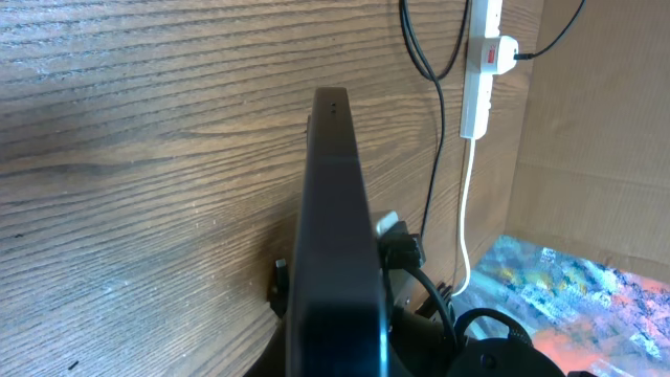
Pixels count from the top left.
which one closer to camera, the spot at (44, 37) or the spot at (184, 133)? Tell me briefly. Should be the spot at (44, 37).
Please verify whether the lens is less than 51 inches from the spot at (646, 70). yes
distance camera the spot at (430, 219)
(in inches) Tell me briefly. Maybe 21.3 inches.
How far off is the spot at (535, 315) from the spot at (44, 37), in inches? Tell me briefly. My estimate is 45.7 inches.
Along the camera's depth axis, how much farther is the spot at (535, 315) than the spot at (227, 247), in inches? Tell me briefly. The spot at (535, 315) is 27.9 inches farther back.
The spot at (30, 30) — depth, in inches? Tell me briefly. Roughly 5.9 inches.
